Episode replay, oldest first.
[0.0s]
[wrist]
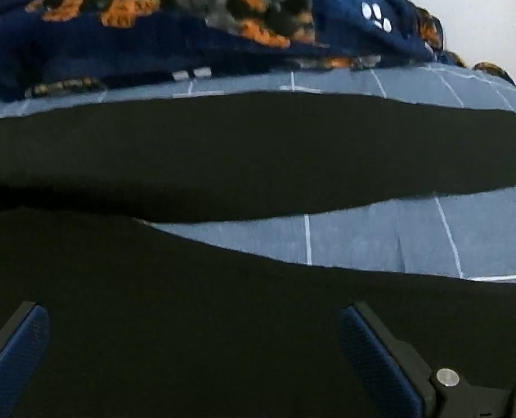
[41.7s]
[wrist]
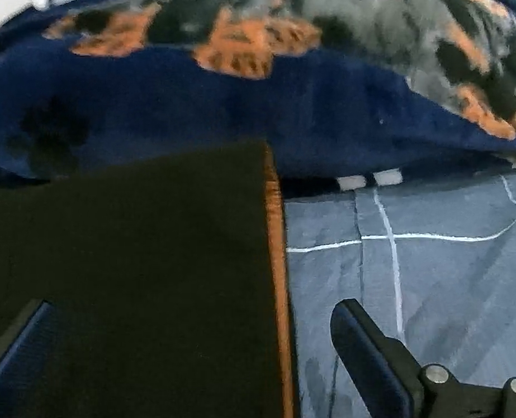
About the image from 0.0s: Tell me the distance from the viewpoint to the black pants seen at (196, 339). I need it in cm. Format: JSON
{"estimate_cm": 18.2}
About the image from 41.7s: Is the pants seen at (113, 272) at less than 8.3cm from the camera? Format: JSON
{"estimate": false}
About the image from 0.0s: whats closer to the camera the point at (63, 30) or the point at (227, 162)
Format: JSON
{"estimate": "point at (227, 162)"}
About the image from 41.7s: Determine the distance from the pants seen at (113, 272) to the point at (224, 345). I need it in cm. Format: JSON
{"estimate_cm": 6.4}
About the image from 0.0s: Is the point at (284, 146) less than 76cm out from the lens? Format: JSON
{"estimate": true}
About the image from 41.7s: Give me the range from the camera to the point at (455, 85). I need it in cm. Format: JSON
{"estimate_cm": 20.0}
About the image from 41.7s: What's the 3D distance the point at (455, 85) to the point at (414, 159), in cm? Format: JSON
{"estimate_cm": 6.1}
